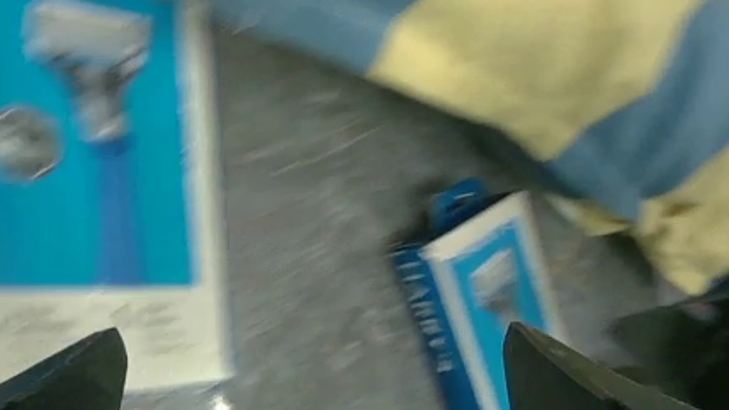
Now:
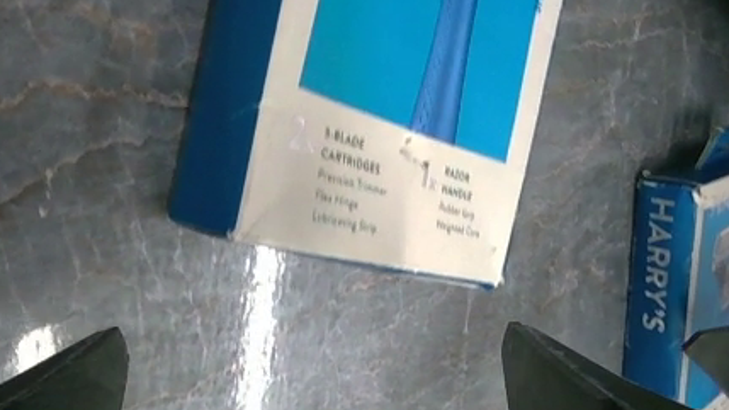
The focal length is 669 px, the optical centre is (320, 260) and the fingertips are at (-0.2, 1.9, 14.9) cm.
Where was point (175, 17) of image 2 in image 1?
out of view
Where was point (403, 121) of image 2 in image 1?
[87, 284]
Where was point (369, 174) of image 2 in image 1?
[64, 332]
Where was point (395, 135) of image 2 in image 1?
[82, 296]
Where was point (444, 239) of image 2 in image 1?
[162, 358]
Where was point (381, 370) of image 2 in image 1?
out of view
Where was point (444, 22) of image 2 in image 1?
[103, 205]
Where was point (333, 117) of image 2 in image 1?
[15, 301]
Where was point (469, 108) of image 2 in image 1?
[153, 255]
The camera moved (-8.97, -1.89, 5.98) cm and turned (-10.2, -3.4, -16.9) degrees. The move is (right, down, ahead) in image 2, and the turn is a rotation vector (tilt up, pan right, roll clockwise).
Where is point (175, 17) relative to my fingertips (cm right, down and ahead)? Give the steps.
Same point in image 1: out of view, so can't triangulate
Estimated depth ≈ 17.6 cm
Right of the camera = (x − centre x) × depth / focal length = (175 − 320) × 17.6 / 669 = -3.8 cm
Down from the camera = (y − centre y) × depth / focal length = (17 − 260) × 17.6 / 669 = -6.4 cm
Offset = (right, down, depth) − fingertips = (-3.8, -6.4, 17.6) − (-0.2, 1.9, 14.9) = (-3.6, -8.3, 2.7) cm
Between the fingers? no
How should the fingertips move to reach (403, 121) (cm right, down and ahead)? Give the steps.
Same point in image 1: (87, 284)
Lens distortion: small
With the camera's turn undone = (87, 284) rotated by (10.2, 3.4, 16.9) degrees = (147, 103)
Parallax in x = 147 − 403 = -256 px
Pixels from centre = 147 − 320 = -173 px
Depth = (focal length × move right − pixels from centre × move ahead) / parallax = (669 × (-8.97) − (-173) × 5.98) / (-256) = (-6000.93 − (-1034.54)) / (-256) = -4966.39 / (-256) = 19.4 cm
Right of the camera = (x − centre x) × depth / focal length = (403 − 320) × 19.4 / 669 = 2.4 cm
Down from the camera = (y − centre y) × depth / focal length = (121 − 260) × 19.4 / 669 = -4.0 cm
Offset = (right, down, depth) − fingertips = (2.4, -4.0, 19.4) − (-0.2, 1.9, 14.9) = (2.6, -5.9, 4.5) cm
Between the fingers? no
